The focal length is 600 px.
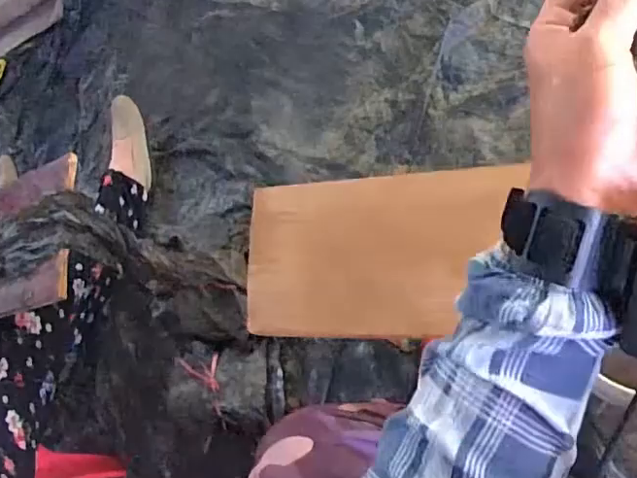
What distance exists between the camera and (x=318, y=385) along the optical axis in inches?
39.95

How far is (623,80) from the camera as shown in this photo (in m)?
0.220

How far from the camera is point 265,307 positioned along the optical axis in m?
0.652

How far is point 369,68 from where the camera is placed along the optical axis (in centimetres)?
118.0

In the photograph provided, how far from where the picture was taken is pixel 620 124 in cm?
22.1

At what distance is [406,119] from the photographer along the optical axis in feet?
3.599

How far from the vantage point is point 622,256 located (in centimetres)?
22.8

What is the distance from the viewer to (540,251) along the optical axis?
23.4cm
